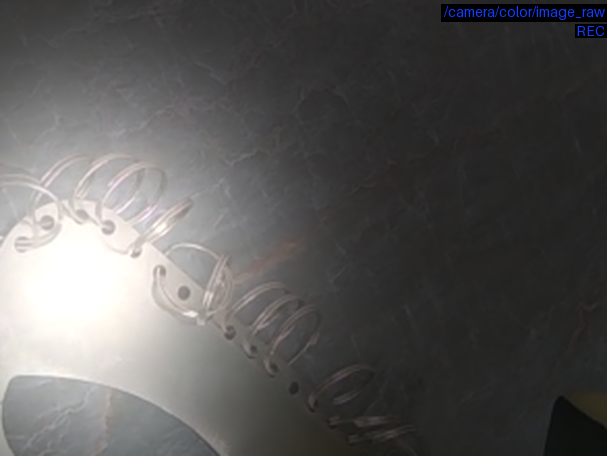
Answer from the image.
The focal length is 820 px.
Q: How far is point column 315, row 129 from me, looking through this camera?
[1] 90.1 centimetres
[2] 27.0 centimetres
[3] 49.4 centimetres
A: 2
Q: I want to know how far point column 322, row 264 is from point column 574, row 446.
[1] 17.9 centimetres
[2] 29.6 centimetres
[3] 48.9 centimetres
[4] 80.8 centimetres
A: 1
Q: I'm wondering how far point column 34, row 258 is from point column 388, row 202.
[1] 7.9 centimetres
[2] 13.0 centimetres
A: 2
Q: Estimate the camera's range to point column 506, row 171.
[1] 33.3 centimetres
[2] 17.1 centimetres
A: 1
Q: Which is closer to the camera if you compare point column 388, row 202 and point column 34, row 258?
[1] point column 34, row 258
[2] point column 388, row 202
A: 1
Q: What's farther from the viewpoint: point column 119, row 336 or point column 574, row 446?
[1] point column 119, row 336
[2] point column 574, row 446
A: 1
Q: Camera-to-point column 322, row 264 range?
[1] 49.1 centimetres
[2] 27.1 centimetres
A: 2
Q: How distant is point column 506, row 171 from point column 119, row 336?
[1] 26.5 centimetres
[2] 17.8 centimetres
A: 2
